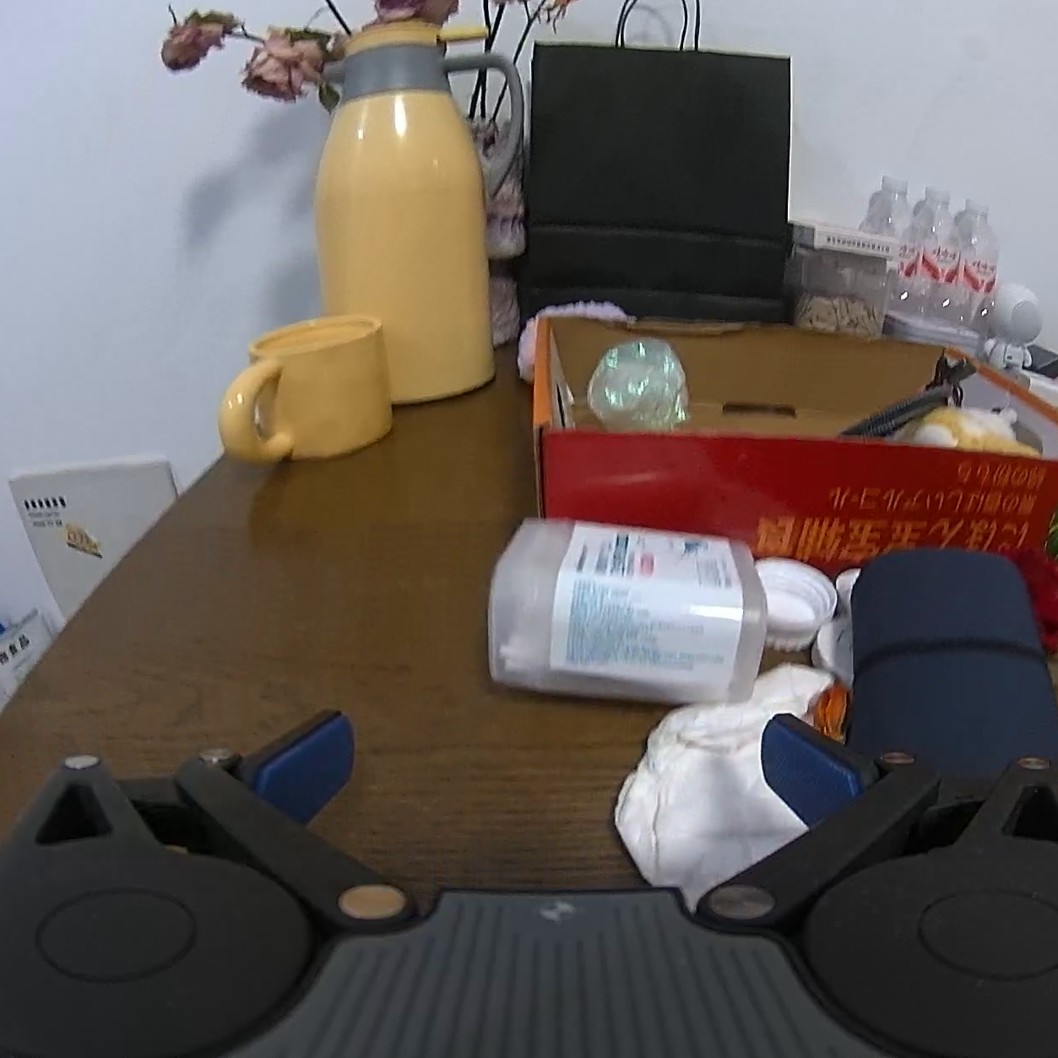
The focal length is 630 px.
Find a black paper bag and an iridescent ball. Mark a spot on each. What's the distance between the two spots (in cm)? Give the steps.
Black paper bag: at (656, 181), depth ≈ 50.4 cm
Iridescent ball: at (633, 382), depth ≈ 35.5 cm
Difference across the image ≈ 25.9 cm
Depth difference = 50.4 - 35.5 = 14.9 cm
Straight-line distance = sqrt(difference across the image^2 + depth difference^2) = sqrt(25.9^2 + 14.9^2) = 29.9 cm
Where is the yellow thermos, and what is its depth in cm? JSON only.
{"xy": [402, 240], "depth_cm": 39.6}
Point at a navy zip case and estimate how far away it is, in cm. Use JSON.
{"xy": [946, 652], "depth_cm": 16.3}
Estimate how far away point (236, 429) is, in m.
0.322
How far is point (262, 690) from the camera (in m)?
0.213
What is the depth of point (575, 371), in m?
0.425
